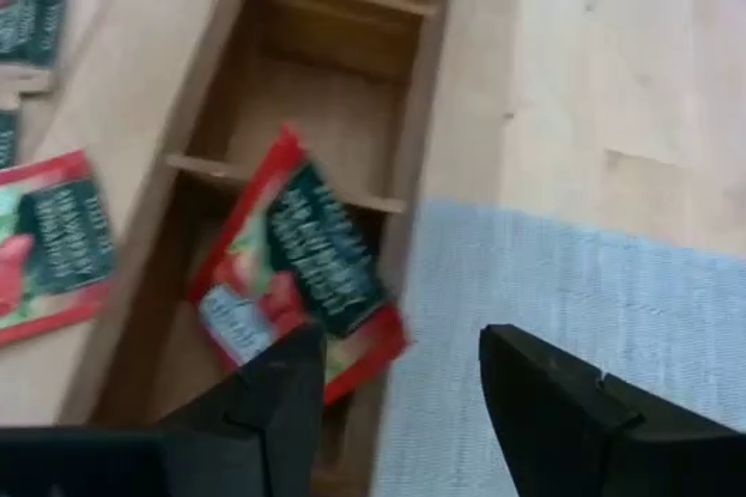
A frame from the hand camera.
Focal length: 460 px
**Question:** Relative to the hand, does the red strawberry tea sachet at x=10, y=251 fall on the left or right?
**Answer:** left

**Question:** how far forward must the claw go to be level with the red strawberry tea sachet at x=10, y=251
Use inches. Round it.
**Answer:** 2 in

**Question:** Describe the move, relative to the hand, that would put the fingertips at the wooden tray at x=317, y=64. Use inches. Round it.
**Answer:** left by 1 in, up by 3 in, forward by 5 in

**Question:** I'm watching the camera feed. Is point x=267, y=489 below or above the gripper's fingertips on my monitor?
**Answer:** below

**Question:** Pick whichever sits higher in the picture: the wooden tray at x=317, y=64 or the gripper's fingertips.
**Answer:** the wooden tray at x=317, y=64

